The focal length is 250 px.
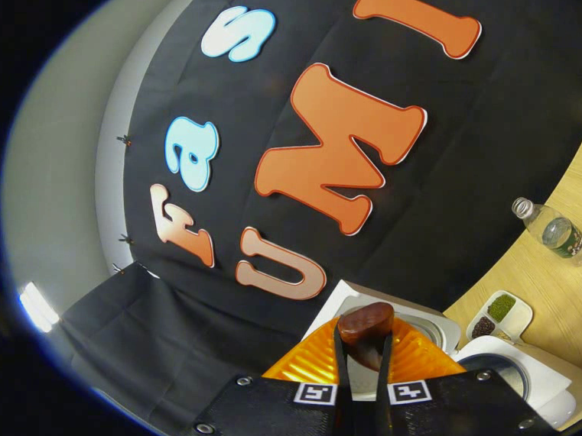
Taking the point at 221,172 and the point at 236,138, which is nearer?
the point at 236,138

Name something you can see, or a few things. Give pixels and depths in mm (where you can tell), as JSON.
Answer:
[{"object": "plastic bottle", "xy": [554, 230], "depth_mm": 197}, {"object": "cooker", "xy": [518, 377]}, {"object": "wooden spoon", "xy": [365, 324], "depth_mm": 108}]

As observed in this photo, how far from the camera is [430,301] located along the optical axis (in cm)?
56.2

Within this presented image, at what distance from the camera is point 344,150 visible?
0.510m

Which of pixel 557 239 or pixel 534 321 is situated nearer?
pixel 557 239

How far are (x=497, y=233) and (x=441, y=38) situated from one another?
1.799ft

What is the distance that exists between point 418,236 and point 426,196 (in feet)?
0.377

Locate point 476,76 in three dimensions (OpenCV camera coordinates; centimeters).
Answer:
(35.4, -33.8, 31.0)

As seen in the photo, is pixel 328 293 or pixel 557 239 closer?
pixel 557 239

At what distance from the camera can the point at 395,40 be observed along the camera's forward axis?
1.139ft

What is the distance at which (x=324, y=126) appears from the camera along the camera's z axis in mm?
502

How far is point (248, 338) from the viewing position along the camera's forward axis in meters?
0.892

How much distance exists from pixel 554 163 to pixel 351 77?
53.7cm

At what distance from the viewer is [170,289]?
101.9cm

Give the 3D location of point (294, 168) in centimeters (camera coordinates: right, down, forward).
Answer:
(0.6, -13.4, 57.5)

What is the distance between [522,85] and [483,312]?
2.061 feet

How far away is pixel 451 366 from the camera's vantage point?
6.8 centimetres

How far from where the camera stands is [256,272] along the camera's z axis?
0.750 metres
